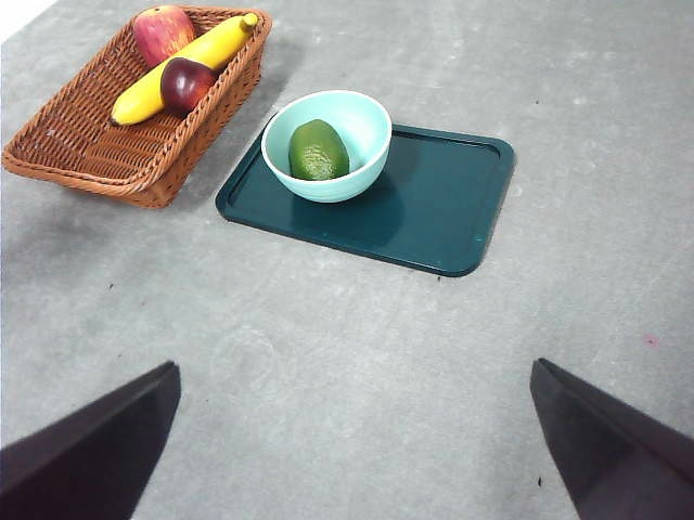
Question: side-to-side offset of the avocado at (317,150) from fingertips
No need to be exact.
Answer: 4 cm left

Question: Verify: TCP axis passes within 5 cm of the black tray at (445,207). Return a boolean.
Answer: False

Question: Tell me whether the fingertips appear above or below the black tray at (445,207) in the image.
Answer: Below

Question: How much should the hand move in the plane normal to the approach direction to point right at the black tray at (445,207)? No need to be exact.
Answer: 8 cm right / 5 cm down

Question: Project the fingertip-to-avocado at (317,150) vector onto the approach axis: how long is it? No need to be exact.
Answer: 35 cm

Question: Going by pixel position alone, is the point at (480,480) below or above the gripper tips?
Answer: Below

